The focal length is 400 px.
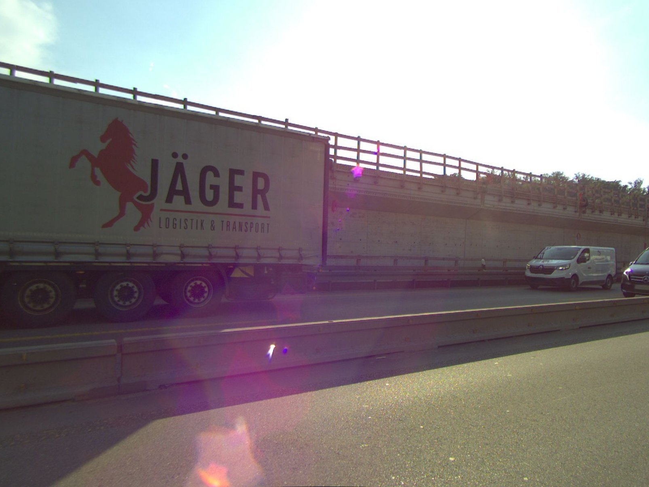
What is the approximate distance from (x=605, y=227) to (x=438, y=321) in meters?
31.9

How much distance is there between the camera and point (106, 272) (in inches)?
299

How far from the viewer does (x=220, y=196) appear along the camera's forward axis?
8.17 m

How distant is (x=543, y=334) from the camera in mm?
7086

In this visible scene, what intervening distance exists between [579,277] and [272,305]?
571 inches

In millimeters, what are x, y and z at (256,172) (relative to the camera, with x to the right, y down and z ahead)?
(-1472, -1485, 8729)

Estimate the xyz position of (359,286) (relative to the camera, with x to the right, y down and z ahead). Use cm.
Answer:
(130, 155, 1492)

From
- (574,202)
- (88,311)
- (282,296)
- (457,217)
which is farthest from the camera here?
(574,202)

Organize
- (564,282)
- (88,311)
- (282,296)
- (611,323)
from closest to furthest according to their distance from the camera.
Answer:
(88,311)
(611,323)
(282,296)
(564,282)

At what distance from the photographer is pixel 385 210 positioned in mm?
19934

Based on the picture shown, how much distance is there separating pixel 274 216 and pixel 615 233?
111 ft

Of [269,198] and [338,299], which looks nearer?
[269,198]

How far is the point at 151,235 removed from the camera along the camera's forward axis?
7.62 metres

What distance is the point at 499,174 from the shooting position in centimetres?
2264

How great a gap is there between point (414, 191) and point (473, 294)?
7575 mm

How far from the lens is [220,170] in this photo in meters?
8.14

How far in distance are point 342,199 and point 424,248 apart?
19.4 ft

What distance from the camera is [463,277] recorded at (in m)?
18.8

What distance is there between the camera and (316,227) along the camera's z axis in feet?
30.8

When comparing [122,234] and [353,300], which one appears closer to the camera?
[122,234]

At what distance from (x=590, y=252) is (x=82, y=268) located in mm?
19357

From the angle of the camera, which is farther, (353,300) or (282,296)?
(282,296)

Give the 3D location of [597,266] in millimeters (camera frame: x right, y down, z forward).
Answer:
(12360, 995, 18028)
